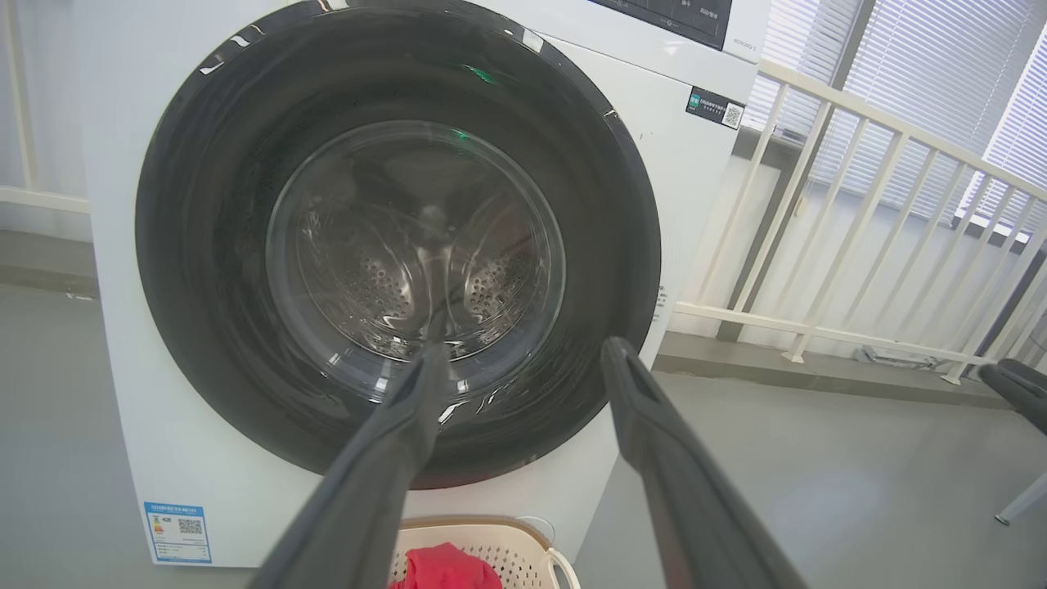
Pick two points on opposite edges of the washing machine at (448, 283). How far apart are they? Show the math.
Actual size ≈ 60.5 cm
Opposite edges: (100, 283), (680, 283)
Apparent size = 680 - 100 = 580 px
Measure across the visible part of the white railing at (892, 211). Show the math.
Actual size ≈ 92.6 cm
Opposite edges: (839, 340), (926, 131)
Apparent size = √((926 - 839)² + (340 - 131)²) = 226 px
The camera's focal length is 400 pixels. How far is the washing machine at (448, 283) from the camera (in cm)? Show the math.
Distance = focal length × actual size / apparent size = 400 × 60.5 / 580 = 41.7 cm
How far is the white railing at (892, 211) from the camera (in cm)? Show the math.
Distance = focal length × actual size / apparent size = 400 × 92.6 / 226 = 163.9 cm
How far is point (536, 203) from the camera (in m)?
0.405
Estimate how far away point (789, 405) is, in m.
1.525
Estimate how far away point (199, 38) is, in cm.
30.9
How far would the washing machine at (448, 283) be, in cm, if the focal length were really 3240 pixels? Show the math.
Distance = focal length × actual size / apparent size = 3240 × 60.5 / 580 = 338.0 cm
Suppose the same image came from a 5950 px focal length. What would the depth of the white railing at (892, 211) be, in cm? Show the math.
Distance = focal length × actual size / apparent size = 5950 × 92.6 / 226 = 2437.9 cm
